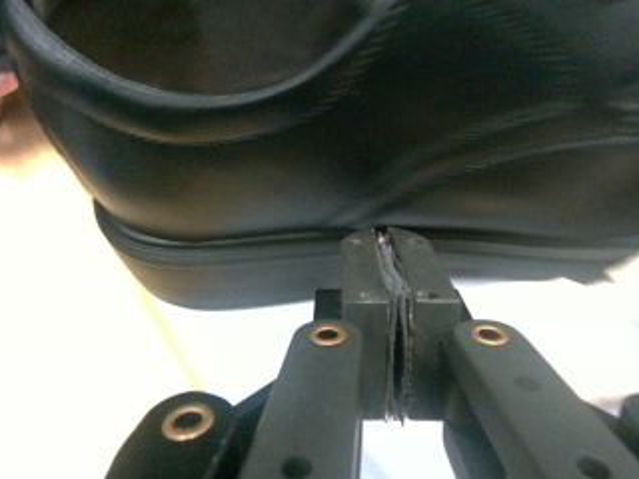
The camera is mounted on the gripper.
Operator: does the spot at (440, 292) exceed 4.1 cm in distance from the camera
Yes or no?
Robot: Yes.
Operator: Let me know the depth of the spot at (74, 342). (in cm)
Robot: The spot at (74, 342) is at a depth of 17.1 cm.
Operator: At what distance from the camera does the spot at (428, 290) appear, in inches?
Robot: The distance from the camera to the spot at (428, 290) is 3.1 in.
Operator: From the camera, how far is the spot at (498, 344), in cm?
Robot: In this image, the depth of the spot at (498, 344) is roughly 6.7 cm.
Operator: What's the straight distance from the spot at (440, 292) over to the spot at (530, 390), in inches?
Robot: The estimated distance from the spot at (530, 390) to the spot at (440, 292) is 1.0 in.
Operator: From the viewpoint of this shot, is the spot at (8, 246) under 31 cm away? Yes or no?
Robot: Yes.
